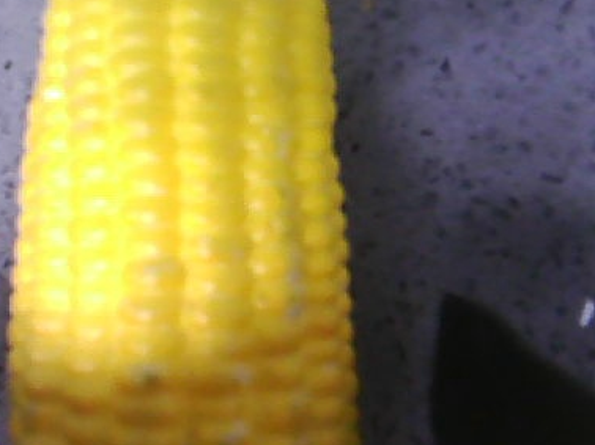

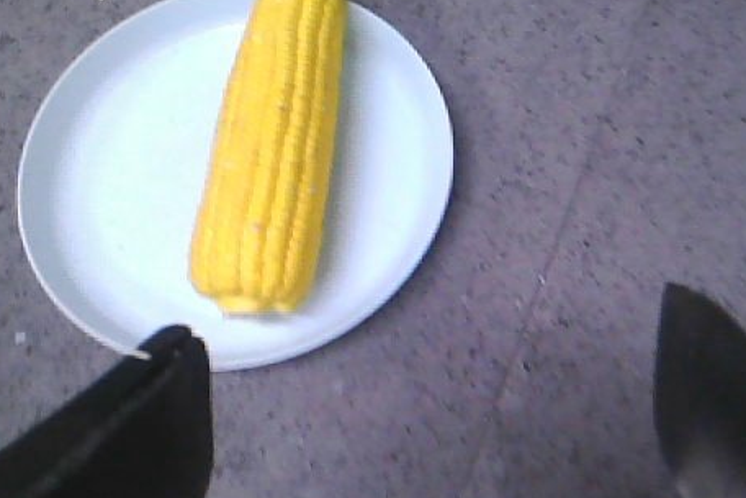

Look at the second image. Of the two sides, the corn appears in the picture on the left.
